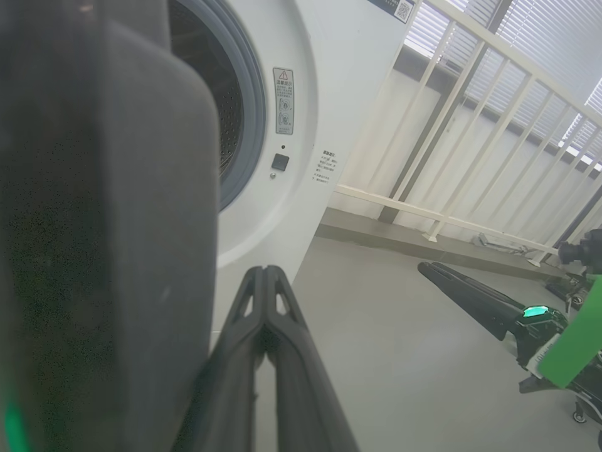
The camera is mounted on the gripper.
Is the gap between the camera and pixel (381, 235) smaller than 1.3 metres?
nope
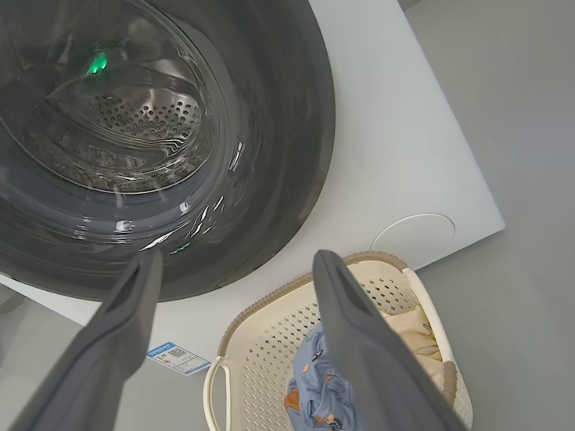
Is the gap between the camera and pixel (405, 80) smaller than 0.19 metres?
nope
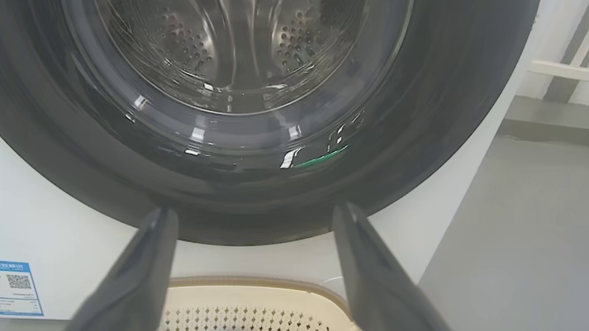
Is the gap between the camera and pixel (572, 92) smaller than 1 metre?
nope
